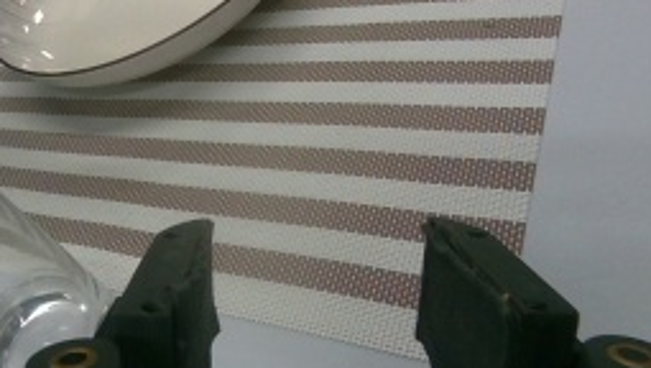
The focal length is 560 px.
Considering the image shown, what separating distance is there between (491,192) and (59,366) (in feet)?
0.487

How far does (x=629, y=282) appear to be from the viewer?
0.158m

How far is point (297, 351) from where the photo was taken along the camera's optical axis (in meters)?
0.169

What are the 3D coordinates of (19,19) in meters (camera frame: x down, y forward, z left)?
(-0.091, 0.296, 0.169)

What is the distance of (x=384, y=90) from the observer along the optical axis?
0.222 meters

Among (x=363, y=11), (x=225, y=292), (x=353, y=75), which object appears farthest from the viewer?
(x=363, y=11)

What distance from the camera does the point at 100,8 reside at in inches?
12.33

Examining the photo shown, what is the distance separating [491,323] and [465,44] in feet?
0.550

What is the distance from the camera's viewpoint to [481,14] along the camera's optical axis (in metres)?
0.232

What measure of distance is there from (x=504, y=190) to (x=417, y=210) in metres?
0.028

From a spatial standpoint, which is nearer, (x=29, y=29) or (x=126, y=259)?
(x=126, y=259)

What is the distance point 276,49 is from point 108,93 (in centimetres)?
8.9

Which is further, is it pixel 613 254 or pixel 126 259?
pixel 126 259

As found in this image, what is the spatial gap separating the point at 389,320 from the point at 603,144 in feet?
0.287

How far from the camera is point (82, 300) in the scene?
190mm

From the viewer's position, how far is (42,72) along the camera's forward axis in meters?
0.239

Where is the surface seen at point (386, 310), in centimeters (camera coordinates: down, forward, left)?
(3.9, 17.0, -1.8)

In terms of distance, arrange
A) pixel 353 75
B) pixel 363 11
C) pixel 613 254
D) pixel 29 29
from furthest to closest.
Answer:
pixel 29 29 > pixel 363 11 > pixel 353 75 > pixel 613 254

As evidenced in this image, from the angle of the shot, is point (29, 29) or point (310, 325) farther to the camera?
point (29, 29)

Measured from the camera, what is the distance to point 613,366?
6.7 cm

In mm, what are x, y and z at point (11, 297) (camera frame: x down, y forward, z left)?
(41, 190, 115)

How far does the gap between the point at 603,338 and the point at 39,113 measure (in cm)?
28.2

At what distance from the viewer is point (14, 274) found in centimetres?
17.8
